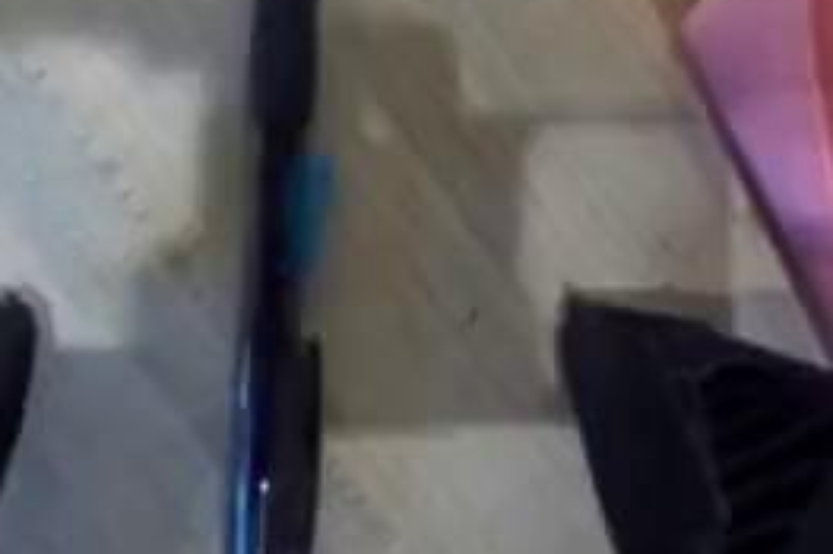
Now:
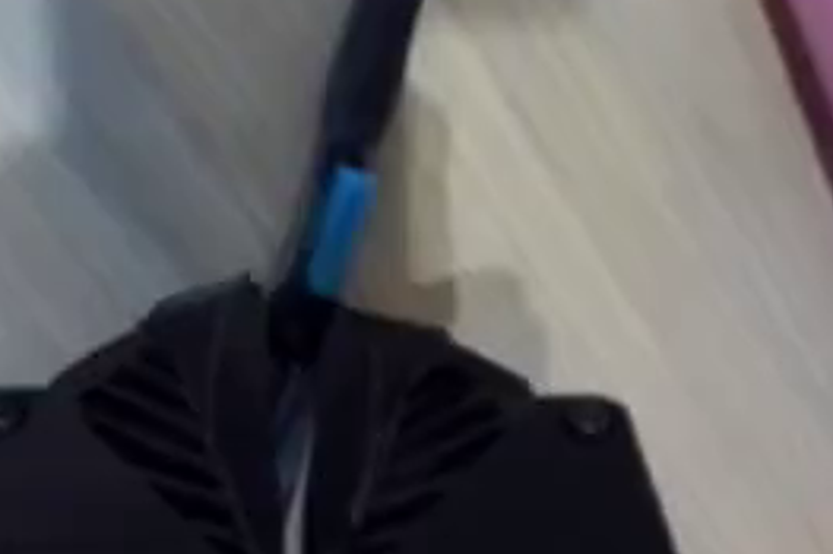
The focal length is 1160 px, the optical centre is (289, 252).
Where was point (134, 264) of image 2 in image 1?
[116, 375]
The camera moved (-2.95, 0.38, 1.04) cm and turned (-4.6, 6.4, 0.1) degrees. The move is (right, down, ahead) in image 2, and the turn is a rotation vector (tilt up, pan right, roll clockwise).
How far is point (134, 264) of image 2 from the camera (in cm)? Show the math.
Match in image 1: (116, 375)
Lens distortion: small
With the camera's turn undone = (116, 375) rotated by (4.6, -6.4, -0.1) degrees = (-18, 284)
Shift in x = -18 - 134 = -152 px
Pixels from centre = -18 - 289 = -307 px
Depth = (focal length × move right - pixels from centre × move ahead) / shift = (1160 × (-2.95) - (-307) × 1.04) / (-152) = (-3422 - (-319.28)) / (-152) = -3102.72 / (-152) = 20.4 cm
